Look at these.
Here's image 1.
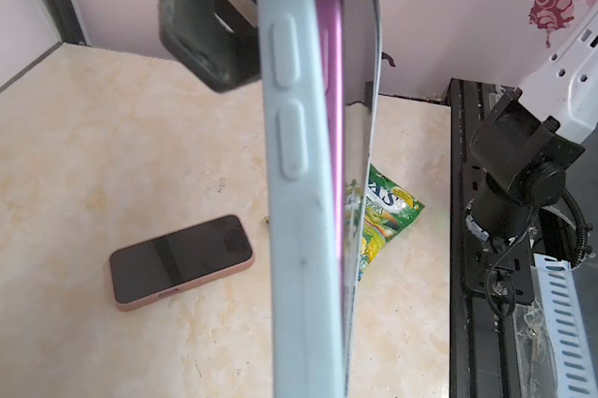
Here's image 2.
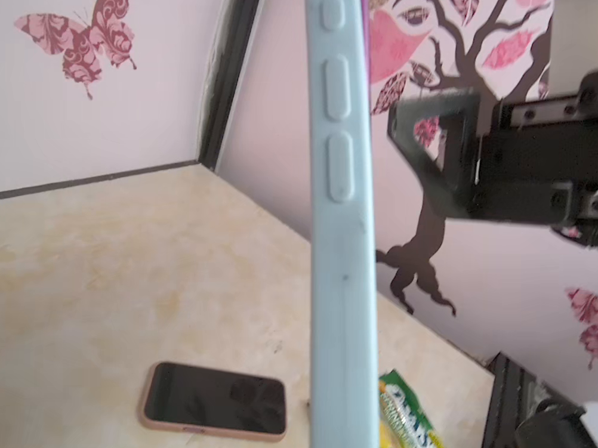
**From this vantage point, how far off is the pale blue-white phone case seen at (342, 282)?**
0.063 metres.

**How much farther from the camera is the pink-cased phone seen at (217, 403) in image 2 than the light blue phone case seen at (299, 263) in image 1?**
0.367 metres.

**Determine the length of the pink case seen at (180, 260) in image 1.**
0.148 metres.

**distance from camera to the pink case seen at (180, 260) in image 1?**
0.439 metres.

